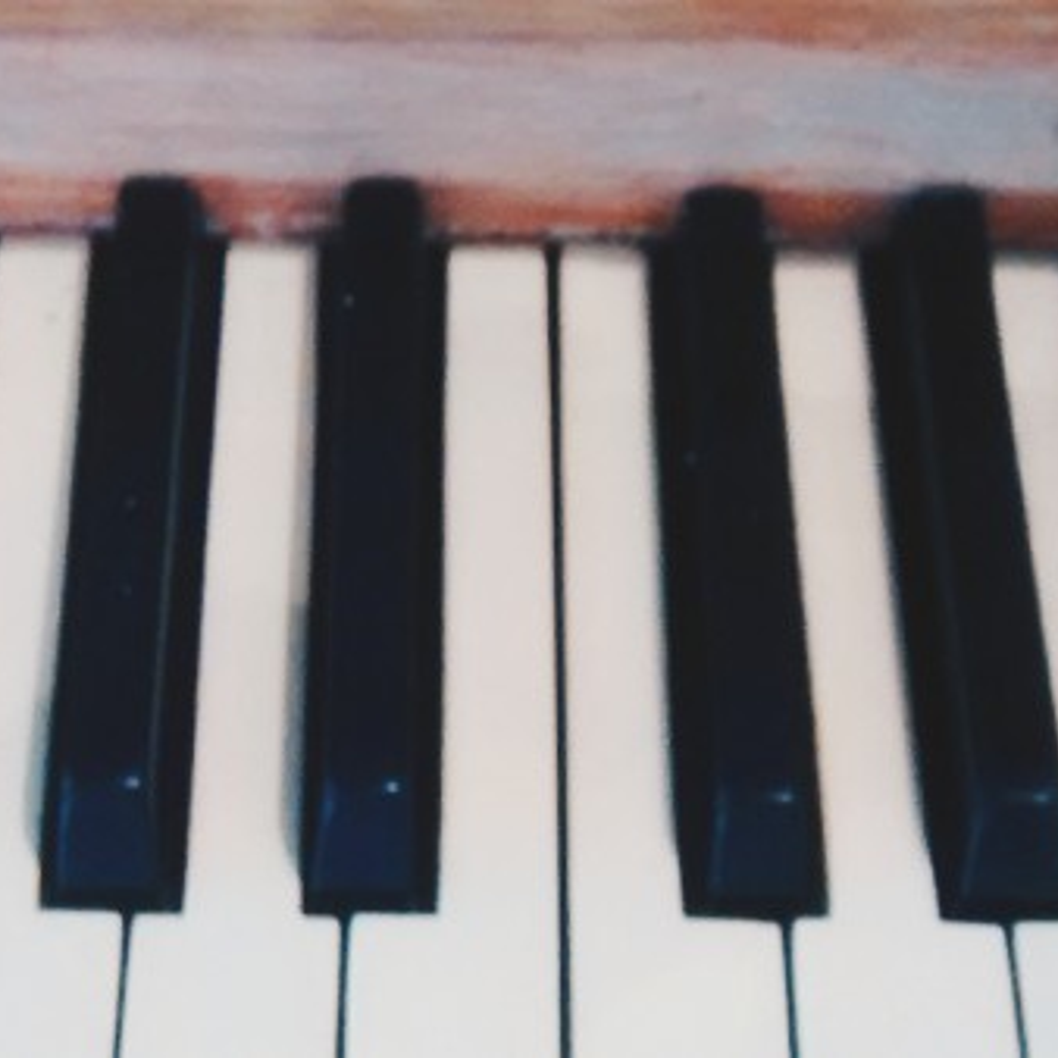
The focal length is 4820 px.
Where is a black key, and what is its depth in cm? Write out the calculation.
Pixel: (374, 564)
Edges: (367, 909), (386, 183)
Span in the image = sqrt((386 - 367)^2 + (909 - 183)^2) = 726 px
Actual span ≈ 8.0 cm
Depth = focal length * actual span / span in the image = 4820 * 8.0 / 726 = 53.1 cm
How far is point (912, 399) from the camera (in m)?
0.560
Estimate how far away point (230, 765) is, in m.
0.524
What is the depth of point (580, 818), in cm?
52.2
